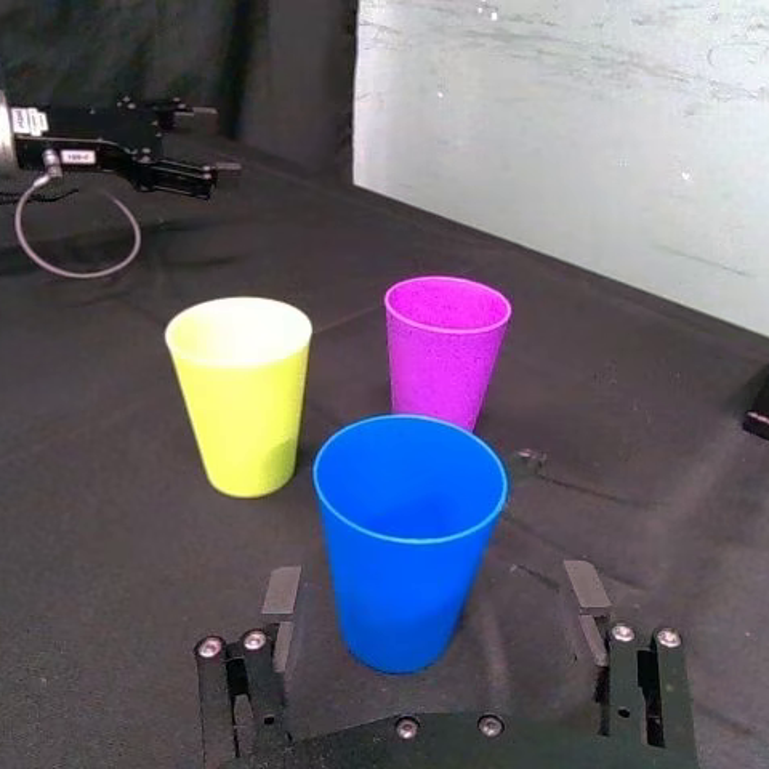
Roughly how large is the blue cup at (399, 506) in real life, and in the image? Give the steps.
True size ≈ 9.1 cm
Edges: (346, 643), (434, 420)
Size in pixels = √((434 − 346)² + (643 − 420)²) = 240 px
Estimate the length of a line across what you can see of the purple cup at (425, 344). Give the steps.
True size ≈ 5.4 cm
Edges: (388, 336), (495, 361)
Size in pixels = √((495 − 388)² + (361 − 336)²) = 110 px
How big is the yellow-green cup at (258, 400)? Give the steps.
True size ≈ 9.4 cm
Edges: (228, 299), (284, 484)
Size in pixels = √((284 − 228)² + (484 − 299)²) = 193 px
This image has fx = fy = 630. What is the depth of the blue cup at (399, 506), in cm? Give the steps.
Depth = focal length × true size ÷ size in pixels = 630 × 9.1 ÷ 240 = 23.9 cm
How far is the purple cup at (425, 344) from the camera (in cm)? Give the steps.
Depth = focal length × true size ÷ size in pixels = 630 × 5.4 ÷ 110 = 30.9 cm
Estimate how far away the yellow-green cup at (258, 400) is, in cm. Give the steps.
Depth = focal length × true size ÷ size in pixels = 630 × 9.4 ÷ 193 = 30.7 cm
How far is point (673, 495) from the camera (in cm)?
33.0
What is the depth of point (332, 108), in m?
0.96
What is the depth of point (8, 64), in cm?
73.8
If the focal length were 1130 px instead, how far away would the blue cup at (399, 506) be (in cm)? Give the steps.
Depth = focal length × true size ÷ size in pixels = 1130 × 9.1 ÷ 240 = 42.8 cm
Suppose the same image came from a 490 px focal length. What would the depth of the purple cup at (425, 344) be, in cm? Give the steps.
Depth = focal length × true size ÷ size in pixels = 490 × 5.4 ÷ 110 = 24.1 cm
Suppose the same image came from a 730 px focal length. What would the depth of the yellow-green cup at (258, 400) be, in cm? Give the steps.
Depth = focal length × true size ÷ size in pixels = 730 × 9.4 ÷ 193 = 35.6 cm
